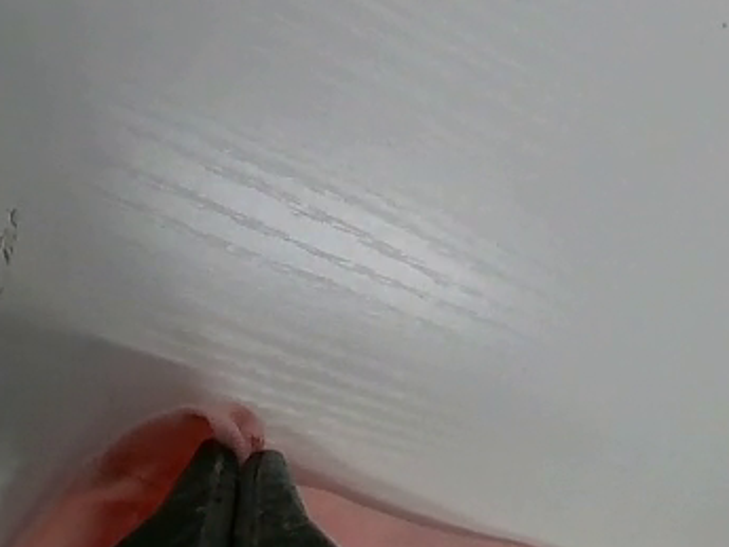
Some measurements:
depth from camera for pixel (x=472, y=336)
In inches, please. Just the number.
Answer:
7.2
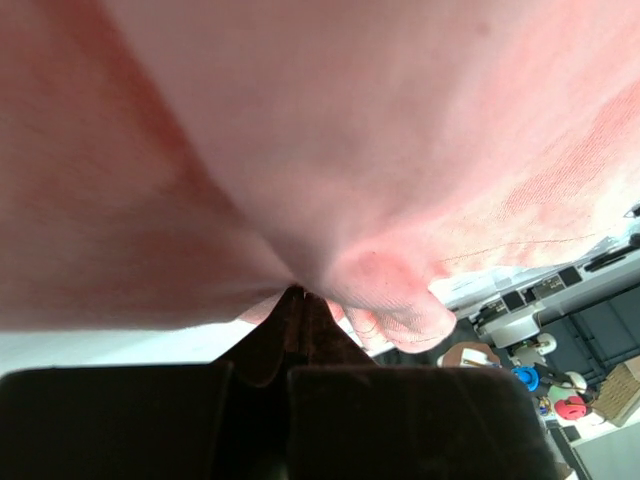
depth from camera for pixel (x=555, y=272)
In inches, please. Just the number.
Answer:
27.4
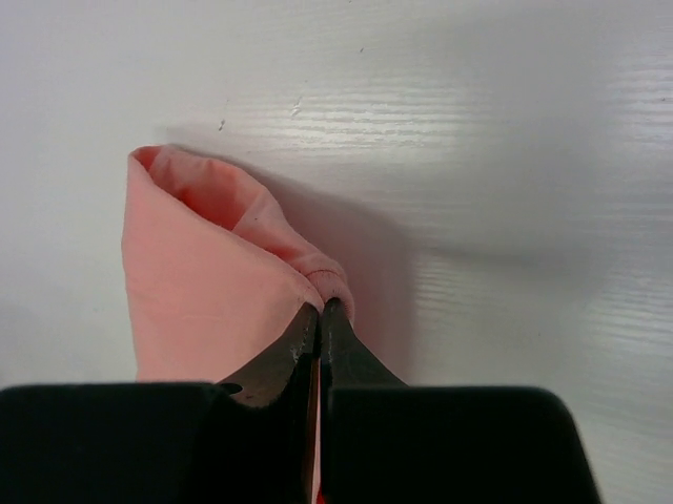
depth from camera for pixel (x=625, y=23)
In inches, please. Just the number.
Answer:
4.8
